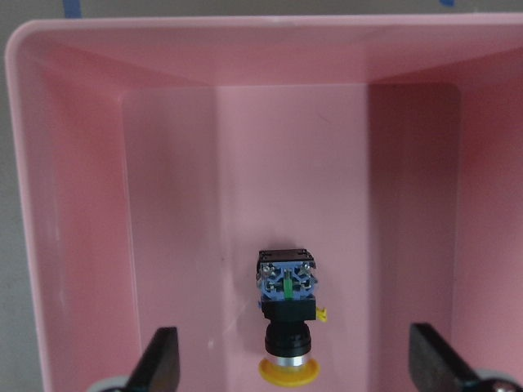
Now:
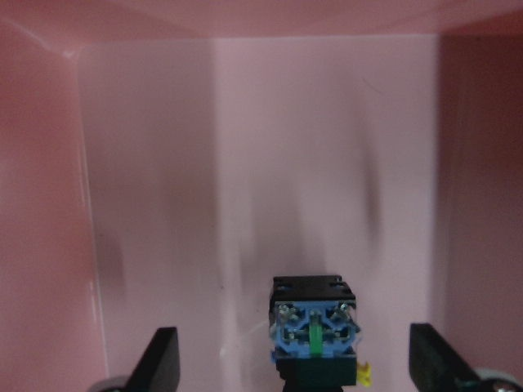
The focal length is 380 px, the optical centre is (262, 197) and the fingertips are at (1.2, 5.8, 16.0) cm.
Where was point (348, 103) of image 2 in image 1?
[308, 130]
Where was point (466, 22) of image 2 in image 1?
[383, 77]
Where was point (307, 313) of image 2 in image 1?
[282, 270]
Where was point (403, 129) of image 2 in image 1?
[345, 147]
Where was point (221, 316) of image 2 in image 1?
[222, 279]
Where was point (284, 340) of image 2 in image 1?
[267, 290]
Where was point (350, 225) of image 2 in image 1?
[311, 215]
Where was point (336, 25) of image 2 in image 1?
[298, 79]
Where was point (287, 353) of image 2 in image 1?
[269, 298]
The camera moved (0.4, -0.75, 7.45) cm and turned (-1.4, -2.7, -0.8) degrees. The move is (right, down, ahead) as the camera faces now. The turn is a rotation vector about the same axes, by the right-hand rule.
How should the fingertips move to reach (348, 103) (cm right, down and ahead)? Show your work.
Same point in image 1: (308, 130)
Lens distortion: small
Without the rotation = (308, 130) rotated by (1.4, 2.7, 0.8) degrees = (328, 121)
Disparity in x = 328 − 348 = -20 px
Pixels from centre = 328 − 262 = 66 px
Depth = (focal length × move right − pixels from centre × move ahead) / disparity = (380 × 0.4 − 66 × 7.45) / (-20) = (152 − 491.7) / (-20) = -339.7 / (-20) = 17.0 cm
Right of the camera = (x − centre x) × depth / focal length = (348 − 262) × 17.0 / 380 = 3.8 cm
Down from the camera = (y − centre y) × depth / focal length = (103 − 197) × 17.0 / 380 = -4.2 cm
Offset = (right, down, depth) − fingertips = (3.8, -4.2, 17.0) − (1.2, 5.8, 16.0) = (2.6, -10.0, 1.0) cm
Would closing now pinch that exact spot? no
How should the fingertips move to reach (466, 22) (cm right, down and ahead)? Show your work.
Same point in image 1: (383, 77)
Lens distortion: small
Without the rotation = (383, 77) rotated by (1.4, 2.7, 0.8) degrees = (406, 66)
Disparity in x = 406 − 466 = -60 px
Pixels from centre = 406 − 262 = 144 px
Depth = (focal length × move right − pixels from centre × move ahead) / disparity = (380 × 0.4 − 144 × 7.45) / (-60) = (152 − 1072.8) / (-60) = -920.8 / (-60) = 15.3 cm
Right of the camera = (x − centre x) × depth / focal length = (466 − 262) × 15.3 / 380 = 8.2 cm
Down from the camera = (y − centre y) × depth / focal length = (22 − 197) × 15.3 / 380 = -7.0 cm
Offset = (right, down, depth) − fingertips = (8.2, -7.0, 15.3) − (1.2, 5.8, 16.0) = (7.0, -12.8, -0.7) cm
Would closing now pinch that exact spot? no
